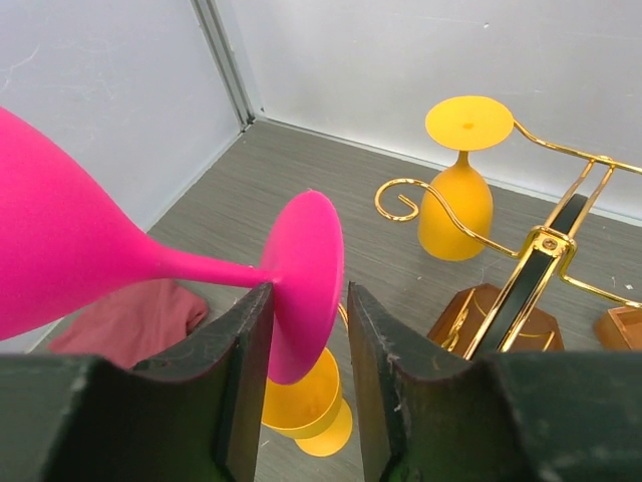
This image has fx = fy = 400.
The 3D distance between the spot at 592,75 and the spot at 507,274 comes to 0.26 metres.
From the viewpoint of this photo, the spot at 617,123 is 0.49 metres away.
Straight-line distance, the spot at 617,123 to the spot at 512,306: 0.42 metres.
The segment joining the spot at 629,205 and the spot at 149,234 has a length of 0.76 metres.
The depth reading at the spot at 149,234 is 0.71 metres.
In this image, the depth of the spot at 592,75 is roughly 0.47 metres.
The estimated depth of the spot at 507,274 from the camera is 0.54 metres.
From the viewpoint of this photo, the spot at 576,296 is 0.51 metres away.
